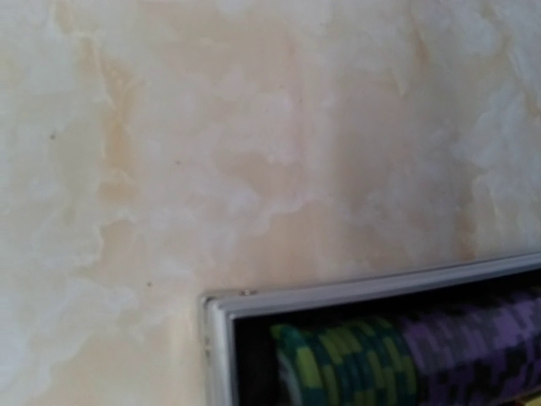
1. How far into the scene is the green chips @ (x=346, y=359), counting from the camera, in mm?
108mm
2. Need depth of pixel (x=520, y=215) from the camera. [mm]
186mm
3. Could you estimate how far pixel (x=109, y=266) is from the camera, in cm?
13.0cm
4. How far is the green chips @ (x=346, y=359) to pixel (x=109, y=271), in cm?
7.6cm
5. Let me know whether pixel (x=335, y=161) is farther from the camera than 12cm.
yes
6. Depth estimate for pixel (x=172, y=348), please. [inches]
5.2in
